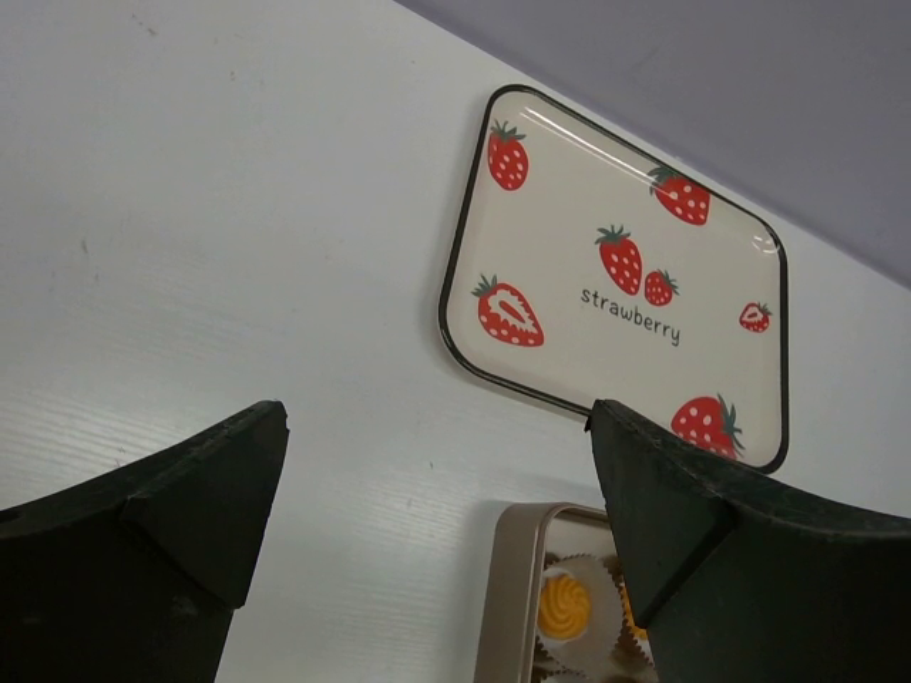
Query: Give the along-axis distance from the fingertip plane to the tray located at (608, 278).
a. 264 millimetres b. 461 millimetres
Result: a
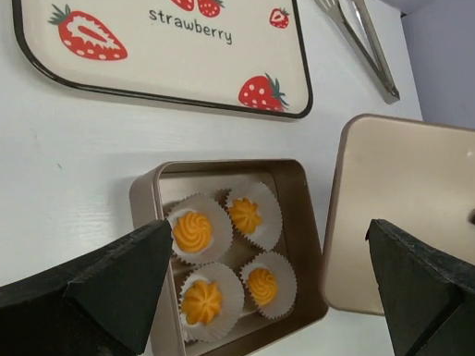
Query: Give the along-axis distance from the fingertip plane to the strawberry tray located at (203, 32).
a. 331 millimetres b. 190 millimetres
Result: a
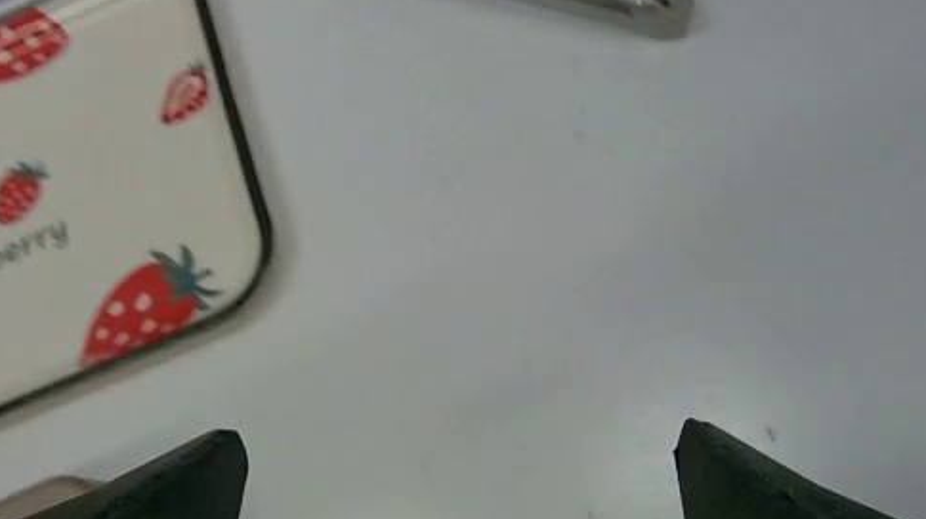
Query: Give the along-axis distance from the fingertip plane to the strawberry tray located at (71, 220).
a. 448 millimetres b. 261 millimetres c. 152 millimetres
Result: b
